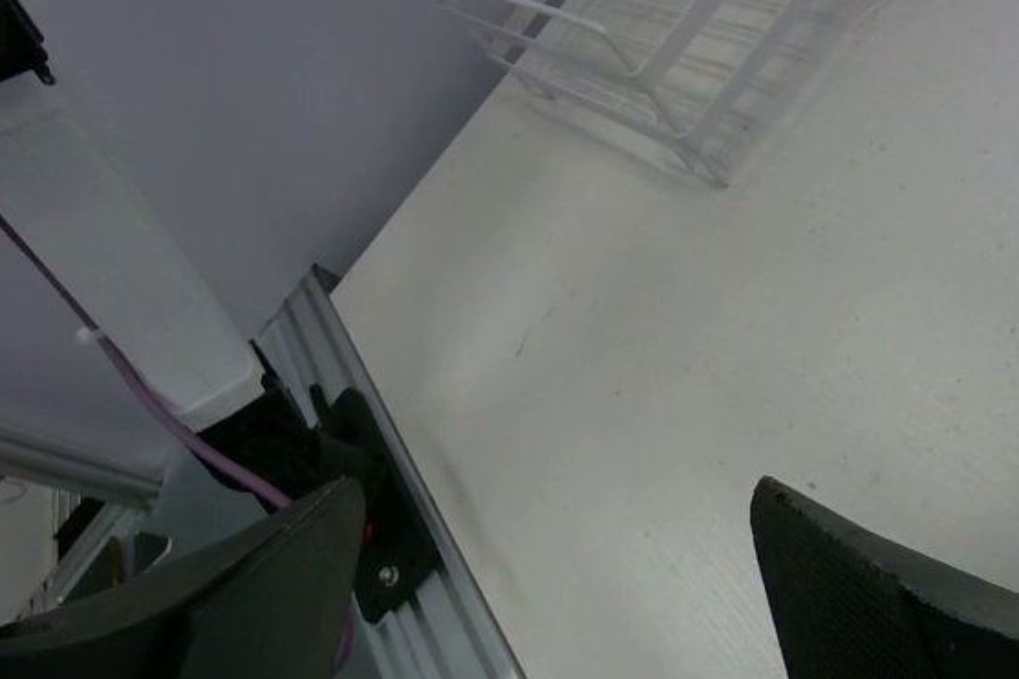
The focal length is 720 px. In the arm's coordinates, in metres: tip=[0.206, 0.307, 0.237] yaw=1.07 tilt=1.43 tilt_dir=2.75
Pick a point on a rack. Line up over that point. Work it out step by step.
Rack: pixel (694, 26)
Where the gripper would land: (870, 641)
Error right in the picture ≈ 0.001 m
Error up in the picture ≈ 0.292 m
Picture right, in the arm's axes = (cos(yaw), sin(yaw)) = (cos(1.07), sin(1.07)) = (0.480, 0.877)
Picture up, in the arm's axes = (-sin(yaw), cos(yaw)) = (-0.877, 0.480)
Move = error right × picture right + error up × picture up = 0.001 × (0.480, 0.877) + 0.292 × (-0.877, 0.480) = (-0.256, 0.141) m
Target = tip + move = (0.206, 0.307) + (-0.256, 0.141) = (-0.050, 0.448) m
Length of the move = √((-0.256)² + 0.141²) = 0.292 m
Lined up before the move (within 0.02 m)? 0.292 ≥ 0.02, so no
